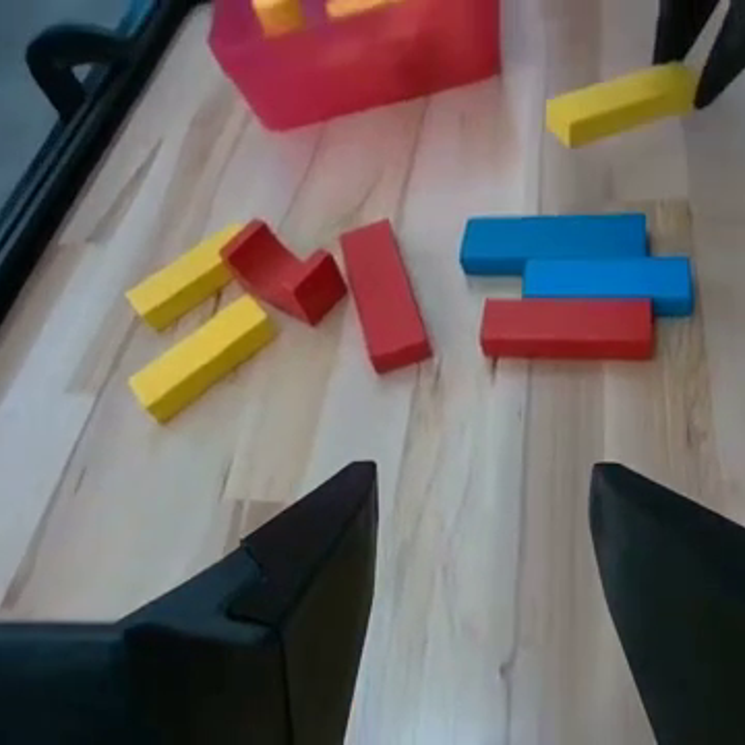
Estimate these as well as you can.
Q: lateral offset of the blue block at x=508, y=241 from the end effector's fingertips. In centimeters, please. Leave out the unit. Positive means right.
2.9
I need the approach-axis distance from the fingertips to the yellow block at x=199, y=361. In centimeters, please. Leave out the unit.
22.2
am I lined up on the red block at x=373, y=261 to within 1.7 centimeters
Reply YES or NO.
NO.
How far do the fingertips need to slide left or right to match up with the yellow block at x=199, y=361? In centimeters, please. Leave out the unit. Use signs: + is right.
-12.6
Does the TCP fall short of the blue block at x=508, y=241 after 12 centimeters along its heading? Reply YES or NO.
YES.
Along the gripper frame's vertical axis, how far is the blue block at x=508, y=241 from where the gripper points? In centimeters, please. Leave out the unit. Use signs: + is up.
0.6
How far is the red block at x=373, y=261 from me, looking through this camera? In centimeters, please. Leave out the unit.
35.0
